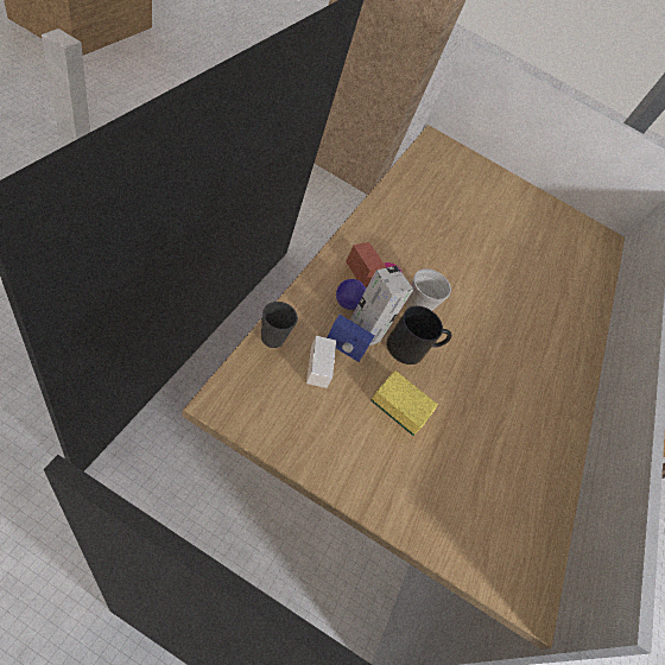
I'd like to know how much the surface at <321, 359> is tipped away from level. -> 0°
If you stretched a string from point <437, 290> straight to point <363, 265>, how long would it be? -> 0.178 metres
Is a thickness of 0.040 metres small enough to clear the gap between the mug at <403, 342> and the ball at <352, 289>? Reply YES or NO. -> YES
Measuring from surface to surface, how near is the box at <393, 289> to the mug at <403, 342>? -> 0.016 metres
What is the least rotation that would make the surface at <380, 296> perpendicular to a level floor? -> 0°
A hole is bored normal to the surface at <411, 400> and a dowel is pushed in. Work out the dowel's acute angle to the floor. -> 90°
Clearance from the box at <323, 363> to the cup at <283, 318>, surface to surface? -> 0.049 metres
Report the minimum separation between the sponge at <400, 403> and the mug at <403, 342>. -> 0.054 metres
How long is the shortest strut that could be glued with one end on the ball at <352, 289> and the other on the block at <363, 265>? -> 0.035 metres
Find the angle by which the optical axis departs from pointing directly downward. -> 39°
